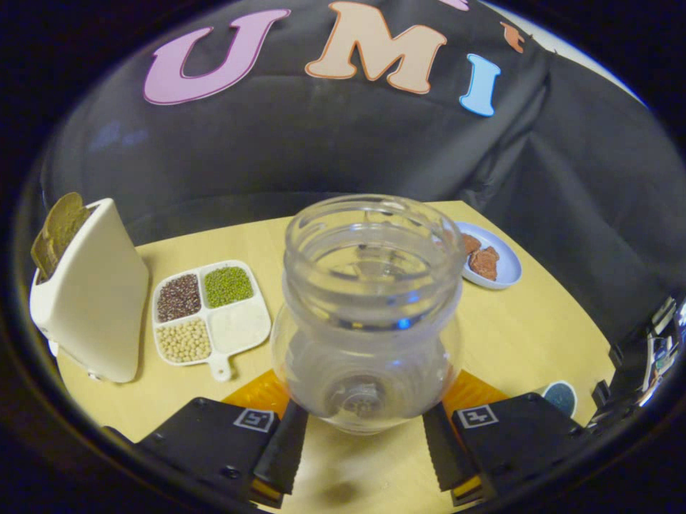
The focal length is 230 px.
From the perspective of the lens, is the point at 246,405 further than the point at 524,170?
No

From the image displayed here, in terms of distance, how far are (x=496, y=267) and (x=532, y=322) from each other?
0.144 metres

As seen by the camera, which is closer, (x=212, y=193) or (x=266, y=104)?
(x=266, y=104)

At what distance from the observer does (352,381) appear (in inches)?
3.15

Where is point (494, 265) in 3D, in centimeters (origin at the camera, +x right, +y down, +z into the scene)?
(28.6, 1.5, 37.7)

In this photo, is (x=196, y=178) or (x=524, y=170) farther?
(x=524, y=170)

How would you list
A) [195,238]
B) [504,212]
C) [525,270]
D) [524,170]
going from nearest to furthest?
[195,238], [525,270], [524,170], [504,212]

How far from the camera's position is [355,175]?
0.560 m

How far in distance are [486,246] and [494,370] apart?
30.7 cm

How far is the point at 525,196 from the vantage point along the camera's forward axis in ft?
2.341

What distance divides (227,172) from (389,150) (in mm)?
393

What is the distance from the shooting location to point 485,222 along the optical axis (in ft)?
1.779

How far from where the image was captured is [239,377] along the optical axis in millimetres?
198

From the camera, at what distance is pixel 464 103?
47.4 cm

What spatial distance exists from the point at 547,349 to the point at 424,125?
0.653 meters

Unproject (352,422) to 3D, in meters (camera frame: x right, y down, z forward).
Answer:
(0.002, 0.082, 0.077)

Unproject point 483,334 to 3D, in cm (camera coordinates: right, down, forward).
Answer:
(20.1, 12.8, 27.7)

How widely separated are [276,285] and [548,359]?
1.457ft

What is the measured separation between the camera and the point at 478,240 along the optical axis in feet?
1.415

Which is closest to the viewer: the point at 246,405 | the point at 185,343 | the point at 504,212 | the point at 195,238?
the point at 246,405

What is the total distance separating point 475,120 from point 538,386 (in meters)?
0.808

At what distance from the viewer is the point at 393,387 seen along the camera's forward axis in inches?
3.05

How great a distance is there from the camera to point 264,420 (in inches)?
2.54
